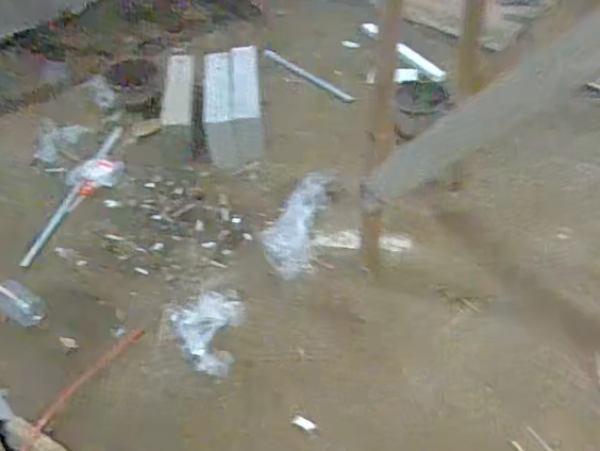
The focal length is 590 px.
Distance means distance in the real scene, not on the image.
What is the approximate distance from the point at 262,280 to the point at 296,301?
0.121 meters

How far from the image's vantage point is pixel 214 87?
2375 millimetres

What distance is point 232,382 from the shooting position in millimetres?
1631

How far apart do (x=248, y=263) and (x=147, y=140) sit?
0.884 meters

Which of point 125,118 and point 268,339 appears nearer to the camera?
point 268,339

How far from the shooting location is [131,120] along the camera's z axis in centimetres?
255.3

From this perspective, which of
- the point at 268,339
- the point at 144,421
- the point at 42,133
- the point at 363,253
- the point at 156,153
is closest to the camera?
the point at 144,421

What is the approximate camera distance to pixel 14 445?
1458mm

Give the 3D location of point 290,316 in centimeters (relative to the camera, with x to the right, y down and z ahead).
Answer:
(-2.7, 27.0, 176.5)

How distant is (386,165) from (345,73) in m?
1.220

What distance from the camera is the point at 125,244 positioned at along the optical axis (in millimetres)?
2015

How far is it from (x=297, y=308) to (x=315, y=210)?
0.428 meters

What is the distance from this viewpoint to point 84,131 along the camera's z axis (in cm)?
262.9

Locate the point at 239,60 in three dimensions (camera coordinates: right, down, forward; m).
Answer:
(-0.249, -0.685, 2.463)

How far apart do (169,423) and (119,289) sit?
50.8 centimetres

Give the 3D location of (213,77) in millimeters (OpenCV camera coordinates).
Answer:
(-347, -593, 2378)

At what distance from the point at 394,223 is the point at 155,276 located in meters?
0.763

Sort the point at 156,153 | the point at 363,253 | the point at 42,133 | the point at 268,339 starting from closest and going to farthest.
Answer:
the point at 268,339 < the point at 363,253 < the point at 156,153 < the point at 42,133

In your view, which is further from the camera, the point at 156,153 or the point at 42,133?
the point at 42,133

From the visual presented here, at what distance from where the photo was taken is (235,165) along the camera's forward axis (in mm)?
2346

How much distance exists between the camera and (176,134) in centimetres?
244.6

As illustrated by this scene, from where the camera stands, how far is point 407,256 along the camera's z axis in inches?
69.37

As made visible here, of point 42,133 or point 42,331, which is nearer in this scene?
point 42,331
